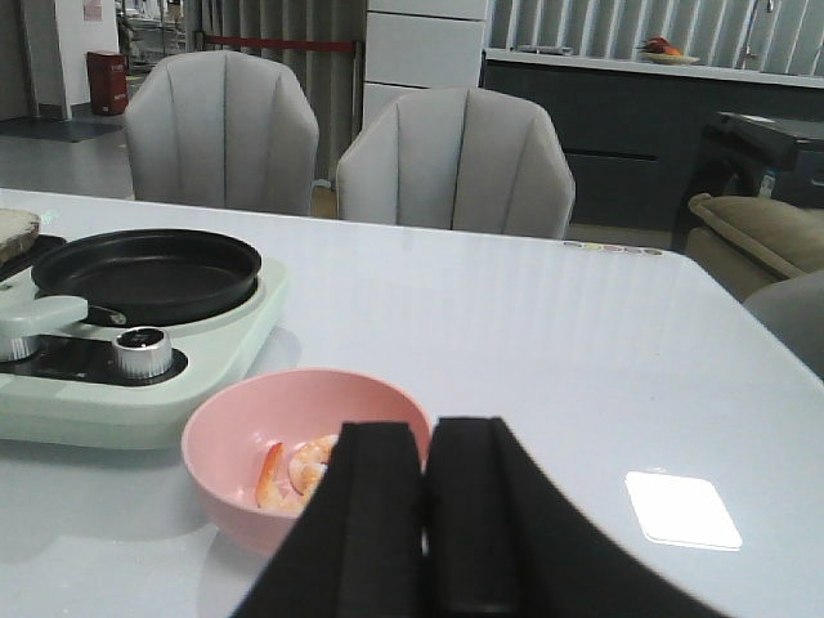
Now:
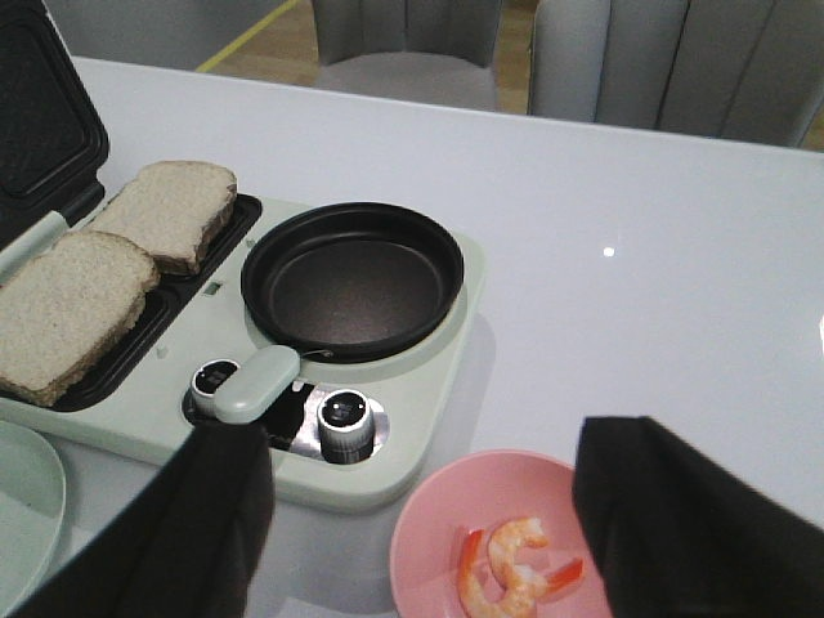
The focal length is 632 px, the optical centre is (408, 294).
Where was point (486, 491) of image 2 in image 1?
[284, 409]
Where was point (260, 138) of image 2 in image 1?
[69, 228]
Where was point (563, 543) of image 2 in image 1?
hidden
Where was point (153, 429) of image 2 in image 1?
out of view
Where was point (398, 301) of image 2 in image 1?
[202, 294]
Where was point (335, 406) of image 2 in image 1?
[130, 337]
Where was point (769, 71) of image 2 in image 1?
[524, 214]
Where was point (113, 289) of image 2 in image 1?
out of view
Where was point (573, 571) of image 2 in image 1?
hidden
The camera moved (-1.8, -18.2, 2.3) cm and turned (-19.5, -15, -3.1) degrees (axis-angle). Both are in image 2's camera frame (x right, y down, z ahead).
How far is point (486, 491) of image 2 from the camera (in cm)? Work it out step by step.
In image 1: (284, 409)
Lens distortion: small
Corrected for the turn = (284, 409) rotated by (19.5, 15, 3.1) degrees = (453, 188)
Parallax in y = 188 - 491 = -303 px
Pixels from centre = 188 - 294 = -106 px
Depth = (focal length * move down - pixels from centre * move ahead) / parallax = (632 * (-18.2) - (-106) * 2.3) / (-303) = (-11502.4 - (-243.8)) / (-303) = -11258.6 / (-303) = 37.2 cm
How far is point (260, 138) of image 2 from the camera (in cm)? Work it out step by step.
In image 1: (69, 228)
Lens distortion: small
Corrected for the turn = (69, 228) rotated by (19.5, 15, 3.1) degrees = (248, -3)
Parallax in y = -3 - 138 = -141 px
Pixels from centre = -3 - 294 = -297 px
Depth = (focal length * move down - pixels from centre * move ahead) / parallax = (632 * (-18.2) - (-297) * 2.3) / (-141) = (-11502.4 - (-683.1)) / (-141) = -10819.3 / (-141) = 76.7 cm
